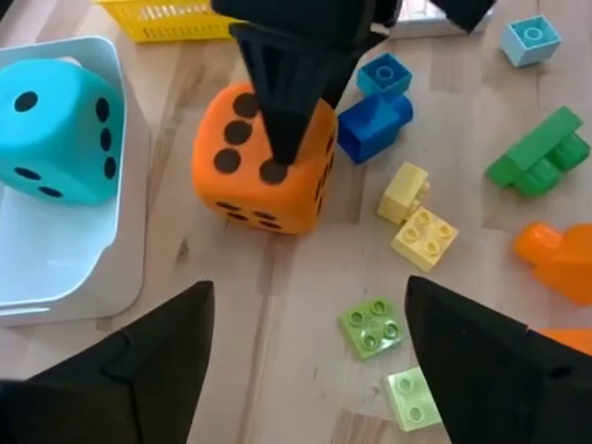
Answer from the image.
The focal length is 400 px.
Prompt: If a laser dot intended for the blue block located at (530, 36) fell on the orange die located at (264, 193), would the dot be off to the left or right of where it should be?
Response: left

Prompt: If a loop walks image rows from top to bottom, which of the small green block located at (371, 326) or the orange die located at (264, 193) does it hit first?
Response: the orange die

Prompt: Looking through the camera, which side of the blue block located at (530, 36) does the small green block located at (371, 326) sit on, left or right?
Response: left

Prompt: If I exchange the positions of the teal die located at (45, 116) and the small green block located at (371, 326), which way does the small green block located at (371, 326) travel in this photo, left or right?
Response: left

